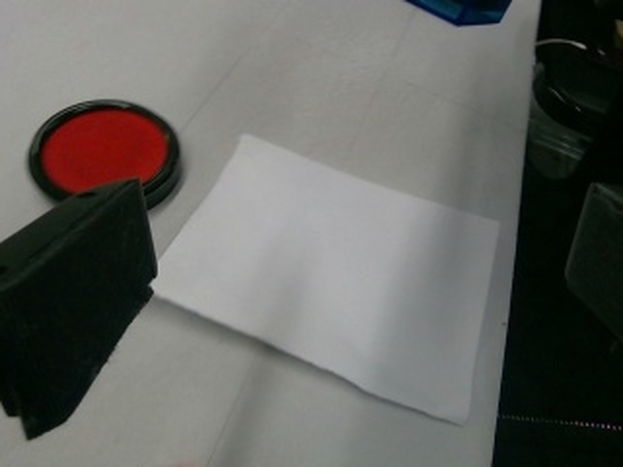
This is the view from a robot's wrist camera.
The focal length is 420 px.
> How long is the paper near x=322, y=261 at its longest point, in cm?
Best guess, 15.2 centimetres.
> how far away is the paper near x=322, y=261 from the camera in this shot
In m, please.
Depth: 0.209 metres.
